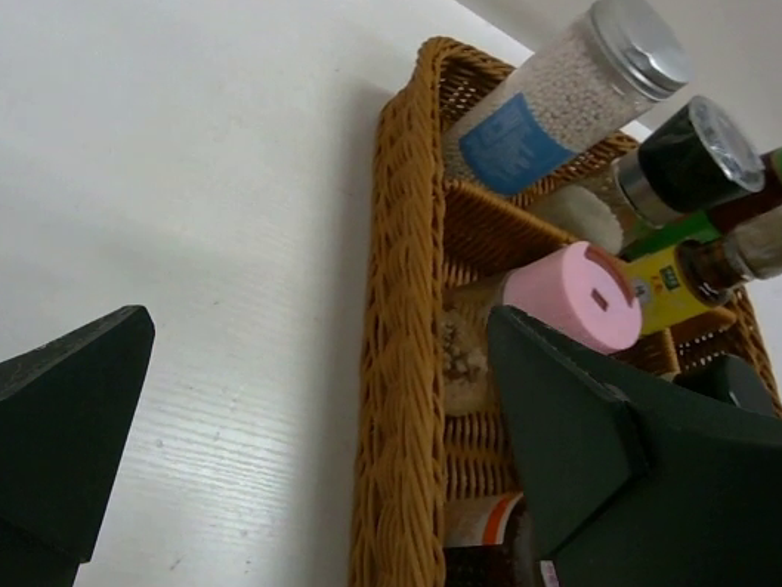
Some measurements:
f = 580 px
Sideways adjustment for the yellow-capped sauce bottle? 7.2 inches right or so.
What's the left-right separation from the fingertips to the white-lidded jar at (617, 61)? Estimate: 5.3 inches right.
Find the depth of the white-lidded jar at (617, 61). Approximately 10.4 inches.
